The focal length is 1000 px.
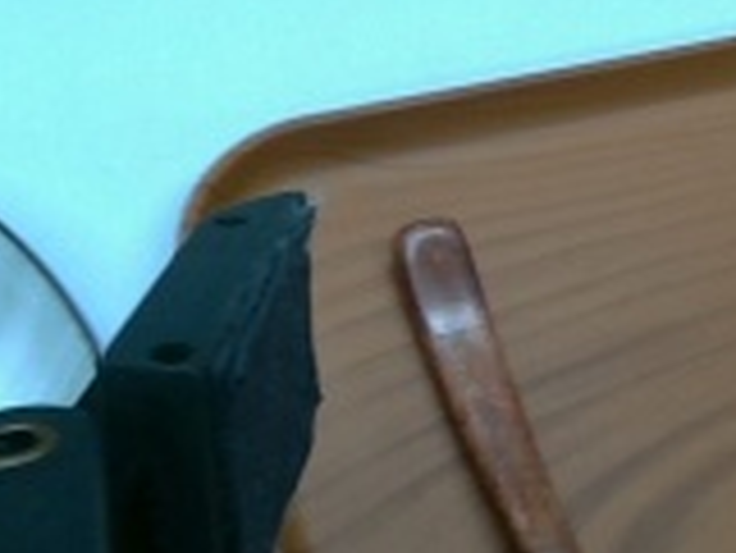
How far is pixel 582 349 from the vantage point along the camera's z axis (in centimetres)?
20.0

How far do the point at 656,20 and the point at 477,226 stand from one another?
91mm

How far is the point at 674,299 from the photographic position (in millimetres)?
208

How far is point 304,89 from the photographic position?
238mm

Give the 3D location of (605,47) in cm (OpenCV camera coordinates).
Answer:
(6.2, -6.0, 25.3)

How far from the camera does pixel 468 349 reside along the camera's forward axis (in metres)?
0.197

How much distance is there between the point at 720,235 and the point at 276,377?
155mm

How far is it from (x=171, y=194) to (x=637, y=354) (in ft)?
0.341

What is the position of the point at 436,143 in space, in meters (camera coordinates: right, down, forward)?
(0.016, -0.030, 0.226)

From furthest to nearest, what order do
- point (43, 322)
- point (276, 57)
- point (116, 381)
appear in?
1. point (276, 57)
2. point (43, 322)
3. point (116, 381)

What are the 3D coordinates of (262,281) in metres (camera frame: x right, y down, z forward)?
(-0.009, 0.000, 0.093)

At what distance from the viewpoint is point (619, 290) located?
0.684 feet

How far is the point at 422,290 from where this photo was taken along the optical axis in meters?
0.203

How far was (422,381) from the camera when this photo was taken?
0.194 m

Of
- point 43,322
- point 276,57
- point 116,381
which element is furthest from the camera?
point 276,57

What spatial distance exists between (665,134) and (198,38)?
115mm

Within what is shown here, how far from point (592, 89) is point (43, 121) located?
4.90 inches

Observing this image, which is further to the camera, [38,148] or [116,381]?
[38,148]

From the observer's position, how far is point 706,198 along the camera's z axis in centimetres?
22.4

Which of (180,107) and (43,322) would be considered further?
(180,107)

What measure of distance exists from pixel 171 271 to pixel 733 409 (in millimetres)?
138

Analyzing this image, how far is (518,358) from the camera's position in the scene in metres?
0.197

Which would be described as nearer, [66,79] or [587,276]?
[587,276]
